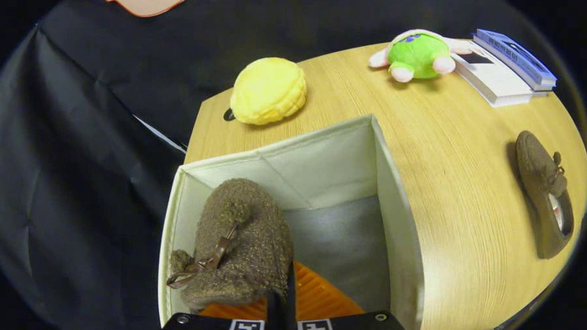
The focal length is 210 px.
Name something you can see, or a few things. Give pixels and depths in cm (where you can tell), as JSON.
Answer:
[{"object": "open storage box", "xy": [400, 220]}, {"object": "fuzzy shoe", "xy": [241, 240], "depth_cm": 12.1}]

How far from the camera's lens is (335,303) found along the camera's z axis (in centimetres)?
8.1

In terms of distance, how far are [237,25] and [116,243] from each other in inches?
34.04

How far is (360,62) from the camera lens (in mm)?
452

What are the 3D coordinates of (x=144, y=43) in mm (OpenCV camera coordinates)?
(-475, -473, 451)

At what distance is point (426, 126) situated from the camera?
0.305m

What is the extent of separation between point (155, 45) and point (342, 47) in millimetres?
596

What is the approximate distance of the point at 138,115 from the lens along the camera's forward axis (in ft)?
2.285

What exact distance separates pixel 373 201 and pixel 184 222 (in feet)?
0.727

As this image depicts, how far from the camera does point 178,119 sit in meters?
0.776

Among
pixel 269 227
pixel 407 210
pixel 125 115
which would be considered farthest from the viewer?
pixel 125 115

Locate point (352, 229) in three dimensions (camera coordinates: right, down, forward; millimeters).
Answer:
(76, 93, 252)

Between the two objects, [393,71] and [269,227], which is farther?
[393,71]

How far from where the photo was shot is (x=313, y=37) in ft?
1.712

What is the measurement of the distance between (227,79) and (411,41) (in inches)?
22.87

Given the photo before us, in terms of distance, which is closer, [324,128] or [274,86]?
[324,128]

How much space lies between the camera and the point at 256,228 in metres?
0.131

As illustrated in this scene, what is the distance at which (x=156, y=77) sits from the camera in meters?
0.584
